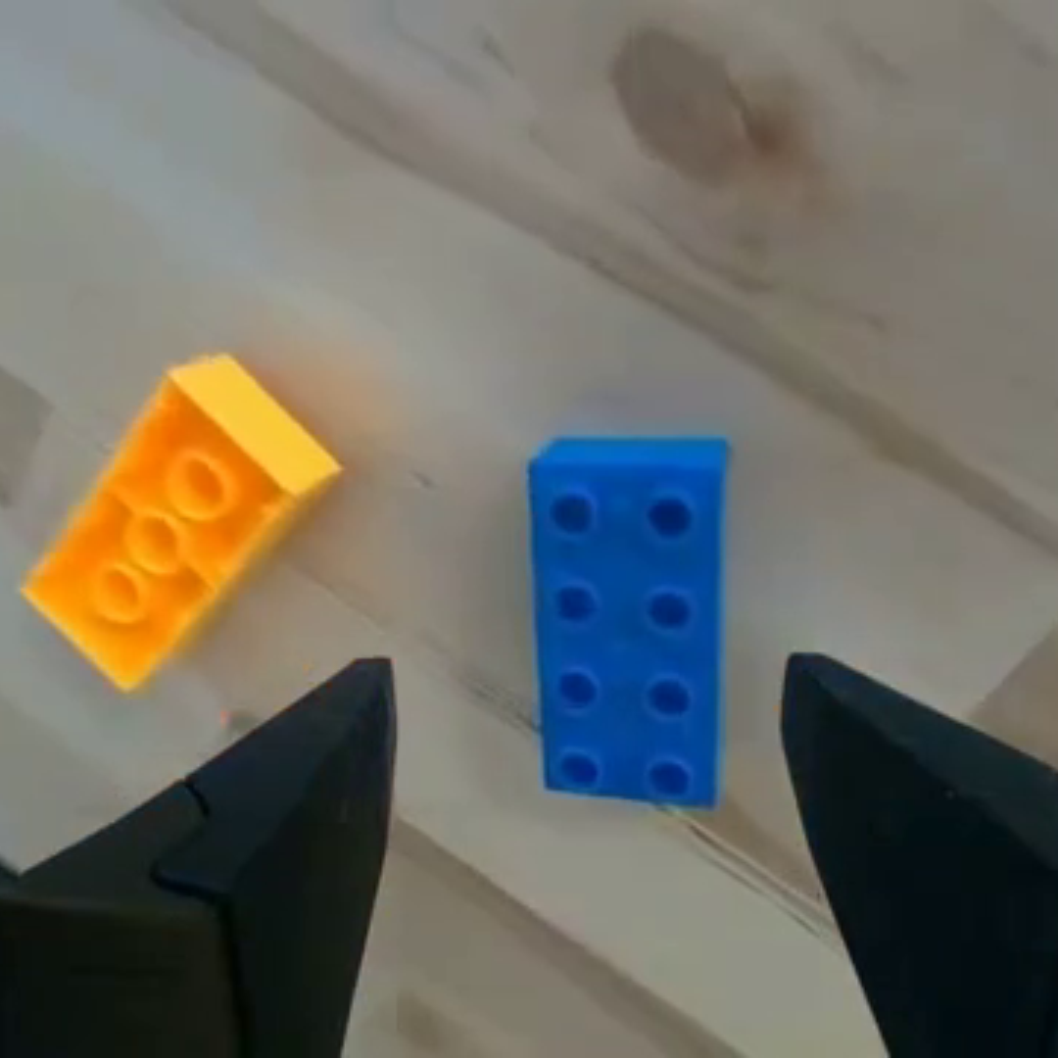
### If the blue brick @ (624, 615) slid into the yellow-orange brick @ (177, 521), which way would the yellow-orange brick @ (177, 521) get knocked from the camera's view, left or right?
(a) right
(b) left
b

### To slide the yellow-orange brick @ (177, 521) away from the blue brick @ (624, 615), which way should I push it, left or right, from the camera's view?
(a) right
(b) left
b

